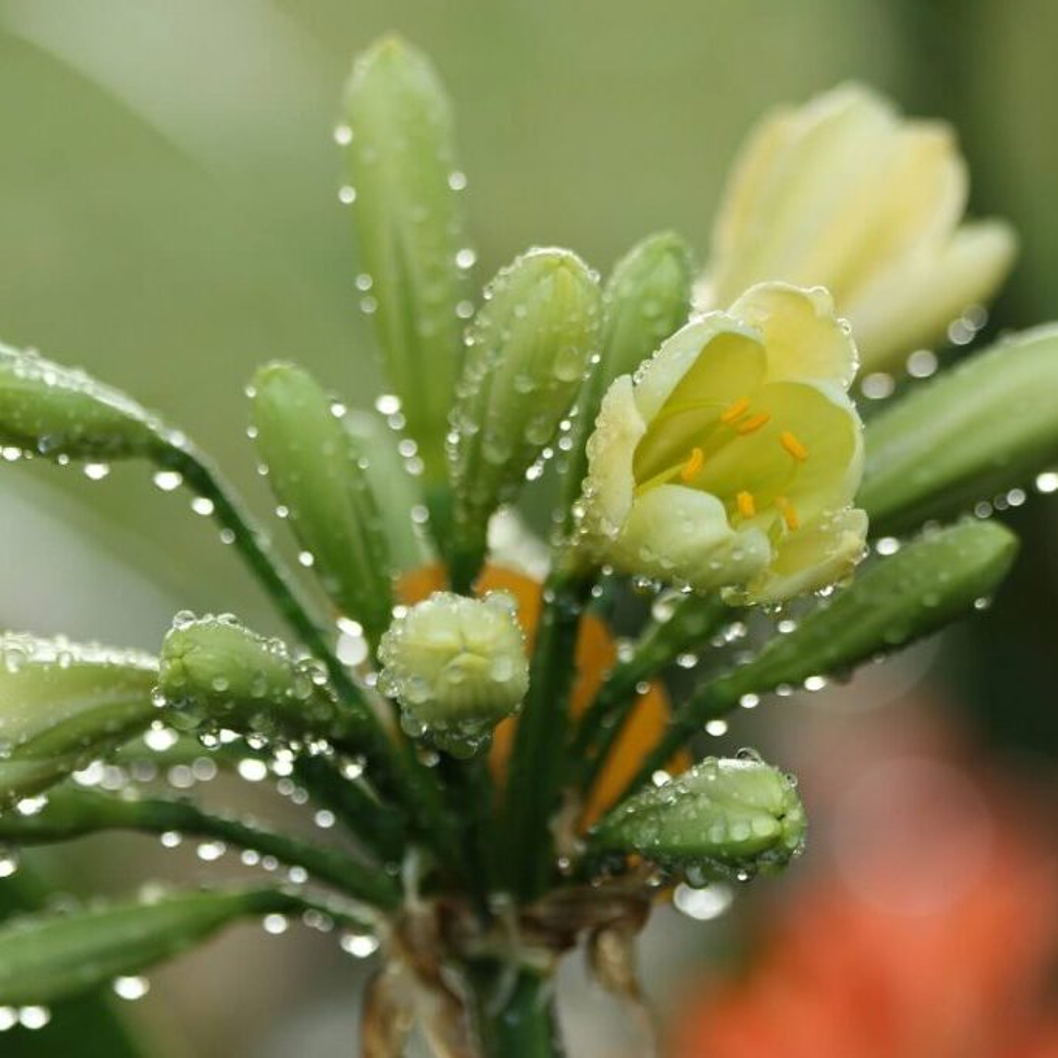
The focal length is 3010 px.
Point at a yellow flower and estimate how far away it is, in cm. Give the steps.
Location: (735, 454)
Opposite edges: (663, 578), (824, 290)
Apparent span = sqrt((824 - 663)^2 + (578 - 290)^2) = 330 px
Real span ≈ 3.5 cm
Depth = focal length * real span / apparent span = 3010 * 3.5 / 330 = 31.9 cm
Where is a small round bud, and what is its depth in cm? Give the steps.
Location: (713, 820)
Opposite edges: (594, 834), (803, 810)
Apparent span = sqrt((803 - 594)^2 + (834 - 810)^2) = 210 px
Real span ≈ 2.2 cm
Depth = focal length * real span / apparent span = 3010 * 2.2 / 210 = 31.5 cm
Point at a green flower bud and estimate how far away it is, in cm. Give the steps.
Location: (409, 233)
Opposite edges: (388, 37), (434, 480)
Apparent span = sqrt((434 - 388)^2 + (480 - 37)^2) = 445 px
Real span ≈ 5.3 cm
Depth = focal length * real span / apparent span = 3010 * 5.3 / 445 = 35.8 cm
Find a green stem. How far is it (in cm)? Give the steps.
Location: (318, 645)
Opposite edges: (175, 446), (448, 846)
Apparent span = sqrt((448 - 175)^2 + (846 - 446)^2) = 484 px
Real span ≈ 5.4 cm
Depth = focal length * real span / apparent span = 3010 * 5.4 / 484 = 33.6 cm
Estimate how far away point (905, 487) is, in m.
0.35
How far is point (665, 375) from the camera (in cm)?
31.3
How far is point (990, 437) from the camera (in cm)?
35.0
